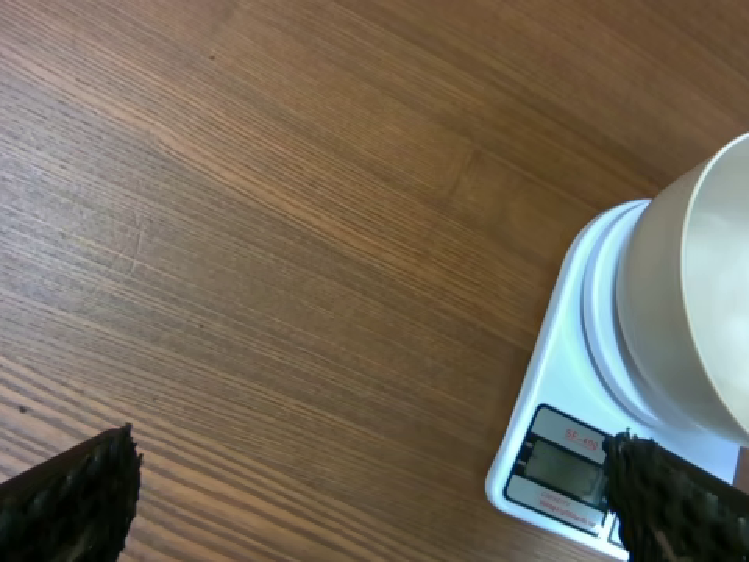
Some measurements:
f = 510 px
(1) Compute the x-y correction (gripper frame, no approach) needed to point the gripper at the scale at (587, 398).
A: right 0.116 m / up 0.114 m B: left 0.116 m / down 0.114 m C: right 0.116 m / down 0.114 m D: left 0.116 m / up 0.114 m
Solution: C
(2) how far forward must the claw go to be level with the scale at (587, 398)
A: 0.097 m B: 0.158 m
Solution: B
